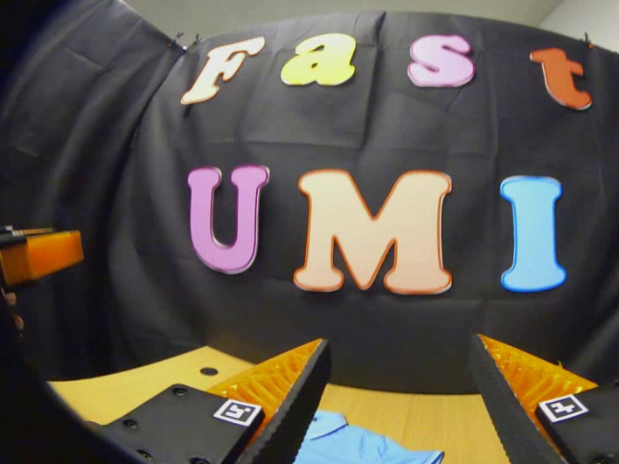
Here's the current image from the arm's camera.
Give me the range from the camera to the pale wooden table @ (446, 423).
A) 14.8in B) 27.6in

A

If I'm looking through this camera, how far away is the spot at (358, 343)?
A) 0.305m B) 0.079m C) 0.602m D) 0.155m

C

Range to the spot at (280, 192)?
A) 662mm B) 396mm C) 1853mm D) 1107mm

A

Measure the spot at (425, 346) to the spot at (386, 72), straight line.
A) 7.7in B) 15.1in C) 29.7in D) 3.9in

C

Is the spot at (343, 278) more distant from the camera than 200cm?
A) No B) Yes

A

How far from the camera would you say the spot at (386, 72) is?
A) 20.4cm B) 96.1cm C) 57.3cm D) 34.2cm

C

